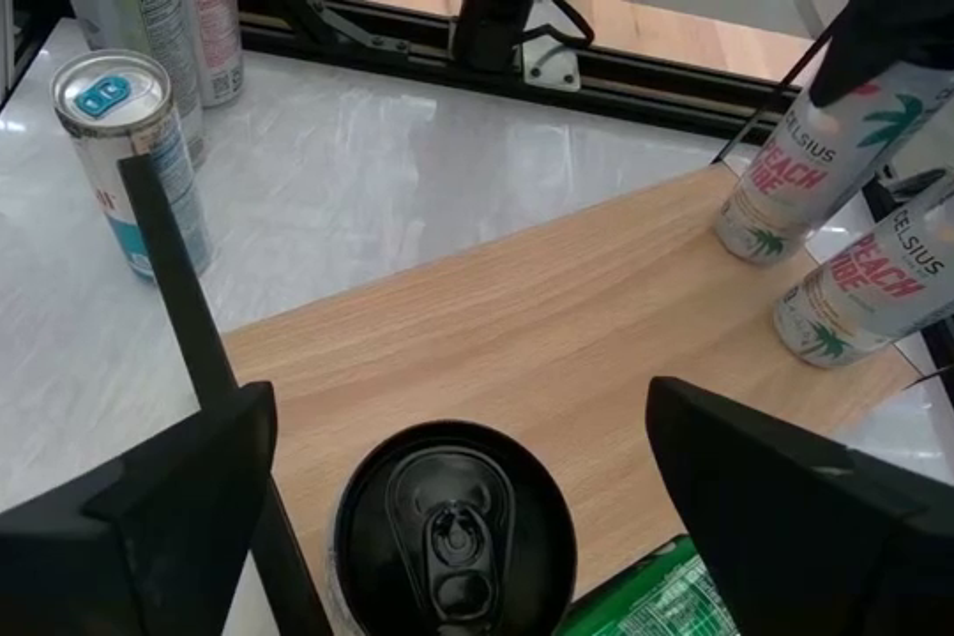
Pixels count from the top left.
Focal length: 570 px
Of the blue-topped can near x=112, y=128 and the black-topped can near x=451, y=520, how many sit further left in the photo than the black-topped can near x=451, y=520: one or none?
Answer:
one
If you numbered the black-topped can near x=451, y=520 and the blue-topped can near x=112, y=128 from right to left, which would get number 1: the black-topped can near x=451, y=520 or the blue-topped can near x=112, y=128?
Answer:
the black-topped can
